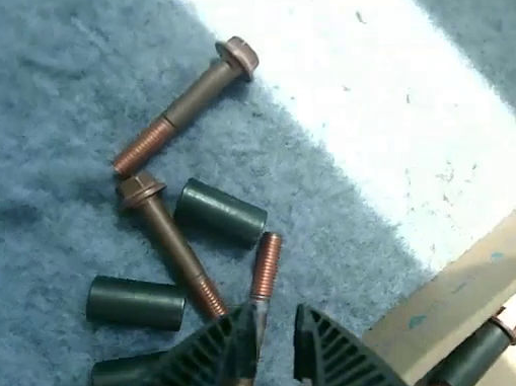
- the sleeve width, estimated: 0.017 m
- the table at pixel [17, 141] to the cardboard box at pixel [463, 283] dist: 0.185 m
